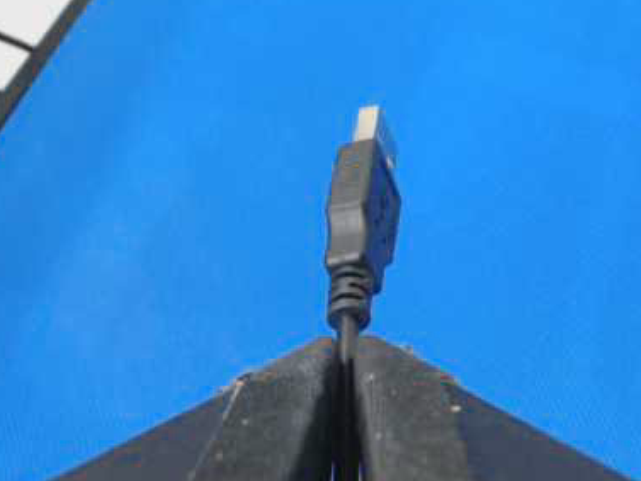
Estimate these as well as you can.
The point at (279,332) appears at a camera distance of 26.7 cm.
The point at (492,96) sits 30.6 cm from the camera.
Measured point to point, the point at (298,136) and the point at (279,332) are 6.0 cm apart.
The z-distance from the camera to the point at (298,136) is 29.9 cm.
